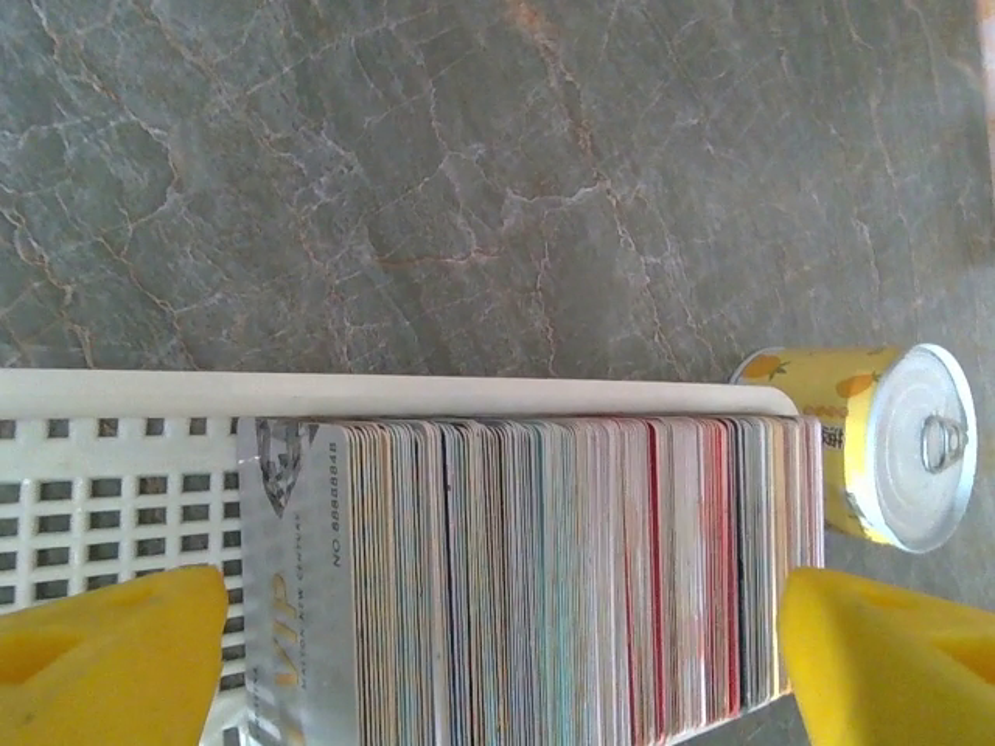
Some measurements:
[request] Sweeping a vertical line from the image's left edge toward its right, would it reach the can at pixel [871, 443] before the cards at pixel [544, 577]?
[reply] no
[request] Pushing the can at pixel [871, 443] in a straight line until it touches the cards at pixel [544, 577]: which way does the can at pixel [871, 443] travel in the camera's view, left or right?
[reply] left
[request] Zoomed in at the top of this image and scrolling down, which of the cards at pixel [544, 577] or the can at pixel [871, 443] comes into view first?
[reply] the can
